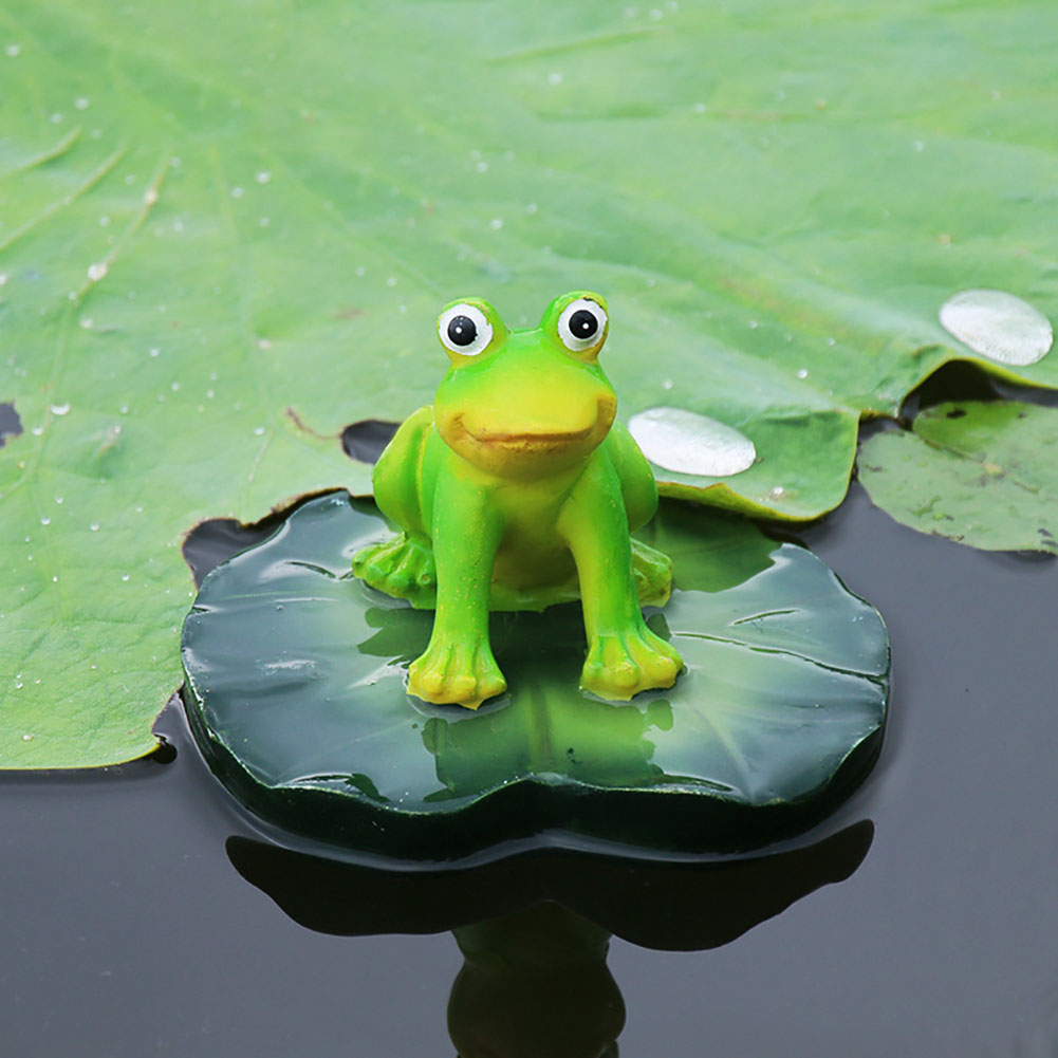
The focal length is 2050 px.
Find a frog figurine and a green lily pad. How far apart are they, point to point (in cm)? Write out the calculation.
Frog figurine: at (520, 503), depth ≈ 36.6 cm
Green lily pad: at (543, 737), depth ≈ 35.9 cm
Difference in the image plane ≈ 4.1 cm
Depth difference = 36.6 − 35.9 = 0.7 cm
Total distance = √(difference in the image plane² + depth difference²) = √(4.1² + 0.7²) = 4.2 cm
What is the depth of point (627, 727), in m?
0.36
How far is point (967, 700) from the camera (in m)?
0.37
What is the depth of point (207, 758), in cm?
36.7
